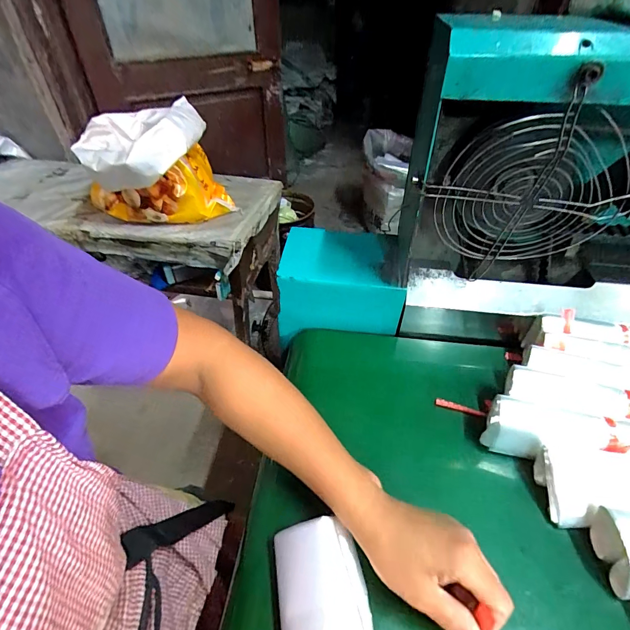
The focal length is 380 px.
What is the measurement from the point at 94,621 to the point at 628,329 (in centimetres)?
57.7

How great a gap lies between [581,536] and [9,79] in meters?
1.732

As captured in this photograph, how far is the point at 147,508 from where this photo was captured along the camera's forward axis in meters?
0.425

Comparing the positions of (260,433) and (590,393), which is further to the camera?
(590,393)

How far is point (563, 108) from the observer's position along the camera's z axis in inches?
11.76

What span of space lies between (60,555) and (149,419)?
4.184ft

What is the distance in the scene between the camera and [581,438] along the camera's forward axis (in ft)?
1.171

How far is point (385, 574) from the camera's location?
27.5cm

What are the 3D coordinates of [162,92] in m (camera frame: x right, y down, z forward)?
(-0.542, -0.790, 1.333)

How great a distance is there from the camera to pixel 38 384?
0.681 ft

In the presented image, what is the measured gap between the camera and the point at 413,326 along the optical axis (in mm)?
527

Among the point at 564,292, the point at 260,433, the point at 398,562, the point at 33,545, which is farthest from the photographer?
the point at 564,292

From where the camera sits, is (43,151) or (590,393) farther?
(43,151)

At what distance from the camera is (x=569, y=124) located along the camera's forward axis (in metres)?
0.309

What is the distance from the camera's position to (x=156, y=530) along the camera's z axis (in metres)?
0.384

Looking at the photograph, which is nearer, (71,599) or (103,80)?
(71,599)

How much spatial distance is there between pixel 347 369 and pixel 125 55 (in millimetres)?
1368

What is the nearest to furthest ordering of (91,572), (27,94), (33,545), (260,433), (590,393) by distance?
(33,545) < (91,572) < (260,433) < (590,393) < (27,94)

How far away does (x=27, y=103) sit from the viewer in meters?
1.208

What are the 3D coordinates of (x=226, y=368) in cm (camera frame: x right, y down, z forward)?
(-7.8, 4.7, 32.9)

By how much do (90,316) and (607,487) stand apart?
0.451 metres

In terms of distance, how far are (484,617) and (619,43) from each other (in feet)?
1.399

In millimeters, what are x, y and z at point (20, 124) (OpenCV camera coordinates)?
(-969, -627, 1235)
